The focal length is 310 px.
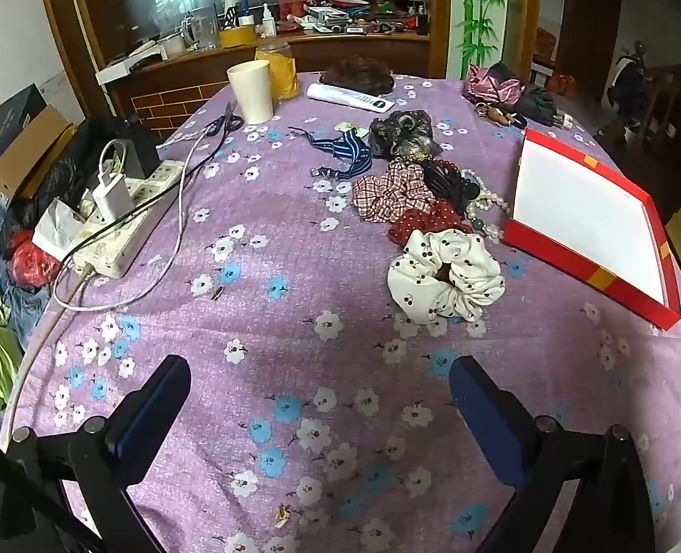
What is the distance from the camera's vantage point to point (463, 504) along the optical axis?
0.157 m

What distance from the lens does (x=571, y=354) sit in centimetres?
21.6

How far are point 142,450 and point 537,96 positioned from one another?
746 mm

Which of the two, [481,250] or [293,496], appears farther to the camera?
[481,250]

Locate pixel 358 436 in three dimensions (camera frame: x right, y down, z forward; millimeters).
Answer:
(14, 111, 194)

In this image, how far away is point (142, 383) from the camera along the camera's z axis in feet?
0.703

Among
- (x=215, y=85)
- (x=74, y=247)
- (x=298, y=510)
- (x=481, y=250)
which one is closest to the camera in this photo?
(x=298, y=510)

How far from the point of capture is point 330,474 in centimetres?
17.8

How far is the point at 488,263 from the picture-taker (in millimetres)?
207

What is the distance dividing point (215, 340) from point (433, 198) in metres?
0.255

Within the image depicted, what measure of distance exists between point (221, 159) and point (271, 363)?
0.319m

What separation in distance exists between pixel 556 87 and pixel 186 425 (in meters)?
4.630

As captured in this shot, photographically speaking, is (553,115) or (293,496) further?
(553,115)

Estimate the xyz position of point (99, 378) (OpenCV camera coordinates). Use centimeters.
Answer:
(-22.4, 9.9, 21.3)

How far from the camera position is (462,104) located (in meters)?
0.506

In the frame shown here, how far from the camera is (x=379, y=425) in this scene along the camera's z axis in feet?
0.651

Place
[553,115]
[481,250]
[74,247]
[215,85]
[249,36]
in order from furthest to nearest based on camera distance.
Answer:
1. [215,85]
2. [249,36]
3. [553,115]
4. [74,247]
5. [481,250]

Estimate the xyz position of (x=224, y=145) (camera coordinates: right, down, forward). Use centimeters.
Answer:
(-18.0, -20.6, 42.9)

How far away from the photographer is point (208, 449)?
185 mm

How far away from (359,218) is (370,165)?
9.5cm

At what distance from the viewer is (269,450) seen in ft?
0.618

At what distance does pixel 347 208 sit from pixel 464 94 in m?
0.447

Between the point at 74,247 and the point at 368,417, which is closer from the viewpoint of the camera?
the point at 368,417
